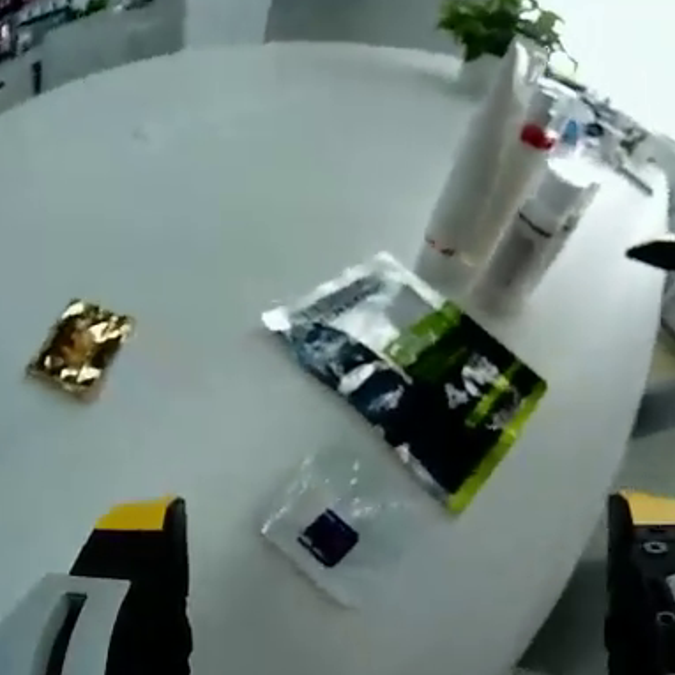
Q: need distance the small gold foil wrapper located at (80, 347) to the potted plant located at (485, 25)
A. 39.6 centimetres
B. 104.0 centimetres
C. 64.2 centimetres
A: B
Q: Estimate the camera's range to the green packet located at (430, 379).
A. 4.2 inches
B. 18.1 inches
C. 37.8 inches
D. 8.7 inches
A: D
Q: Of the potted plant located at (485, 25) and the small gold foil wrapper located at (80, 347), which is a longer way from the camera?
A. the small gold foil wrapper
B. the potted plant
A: B
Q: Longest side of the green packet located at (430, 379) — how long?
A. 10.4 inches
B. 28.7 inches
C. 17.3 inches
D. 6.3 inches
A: D
